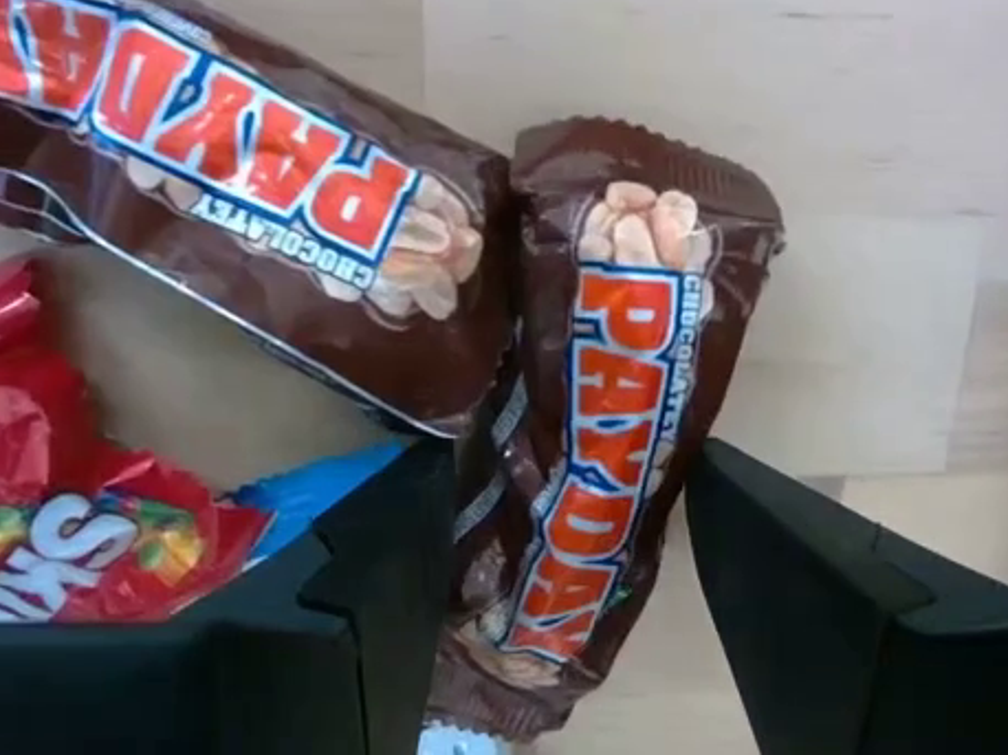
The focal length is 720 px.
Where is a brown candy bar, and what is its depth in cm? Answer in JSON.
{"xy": [51, 84], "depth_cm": 8.7}
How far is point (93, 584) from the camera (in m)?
0.110
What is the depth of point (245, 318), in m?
0.091
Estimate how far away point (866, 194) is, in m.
0.111
